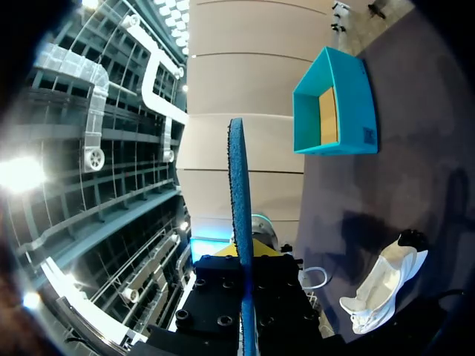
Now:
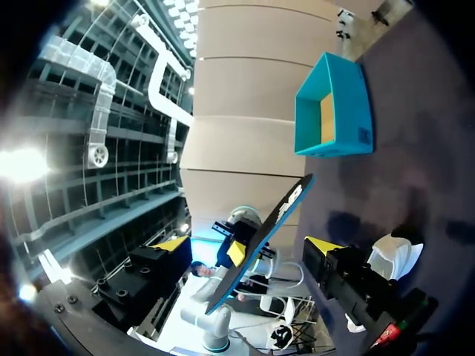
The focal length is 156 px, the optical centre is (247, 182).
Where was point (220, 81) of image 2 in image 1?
[214, 78]
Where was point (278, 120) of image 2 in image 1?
[275, 116]
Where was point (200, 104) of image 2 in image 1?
[195, 102]
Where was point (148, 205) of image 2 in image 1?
[146, 206]
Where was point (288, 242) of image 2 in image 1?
[290, 237]
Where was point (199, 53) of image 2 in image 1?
[191, 51]
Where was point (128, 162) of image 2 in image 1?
[124, 164]
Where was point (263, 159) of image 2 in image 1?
[260, 155]
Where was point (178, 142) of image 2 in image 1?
[174, 141]
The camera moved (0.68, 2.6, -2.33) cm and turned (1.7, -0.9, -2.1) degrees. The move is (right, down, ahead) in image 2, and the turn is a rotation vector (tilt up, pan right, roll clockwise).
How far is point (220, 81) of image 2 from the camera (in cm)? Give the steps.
Match in image 1: (214, 78)
Lens distortion: too large to triangulate
Estimated depth ≈ 158.3 cm
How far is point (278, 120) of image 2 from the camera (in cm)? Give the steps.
Match in image 1: (275, 116)
Lens distortion: too large to triangulate
Estimated depth ≈ 182.3 cm
